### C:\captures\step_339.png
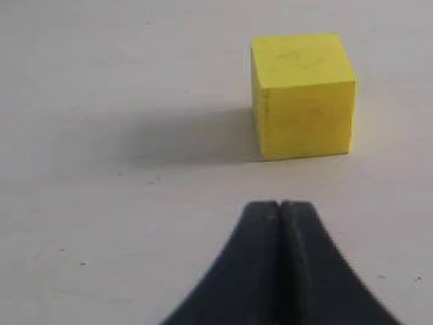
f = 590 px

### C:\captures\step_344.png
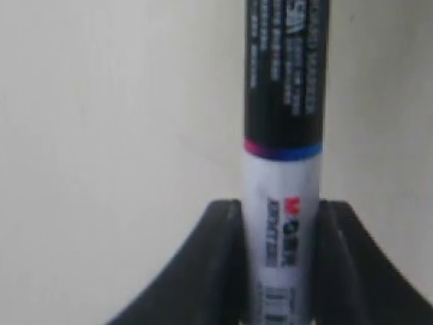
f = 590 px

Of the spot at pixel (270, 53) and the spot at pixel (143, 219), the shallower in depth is the spot at pixel (270, 53).
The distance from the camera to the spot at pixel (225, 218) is 107 mm.
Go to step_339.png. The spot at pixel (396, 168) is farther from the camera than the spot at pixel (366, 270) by 52 mm.
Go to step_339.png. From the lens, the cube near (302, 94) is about 346 mm away.
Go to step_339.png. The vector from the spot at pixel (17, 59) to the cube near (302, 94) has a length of 267 mm.
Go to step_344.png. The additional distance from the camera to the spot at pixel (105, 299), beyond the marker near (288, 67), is 143 mm.
